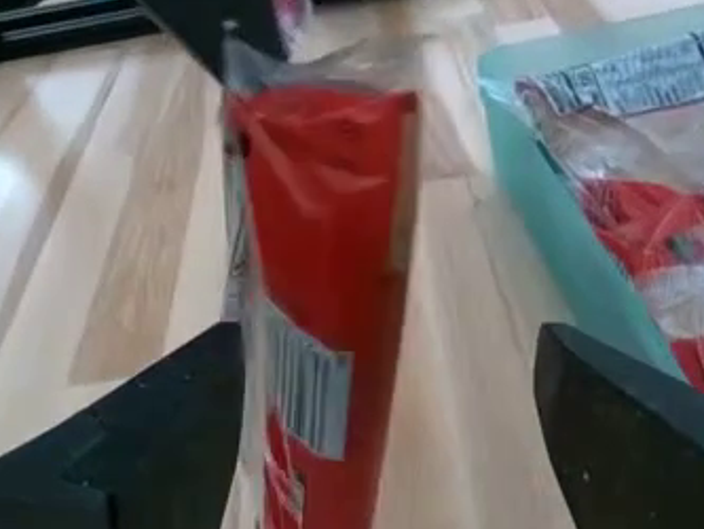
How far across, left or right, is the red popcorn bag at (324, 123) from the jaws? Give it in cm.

Left by 1.2 cm.

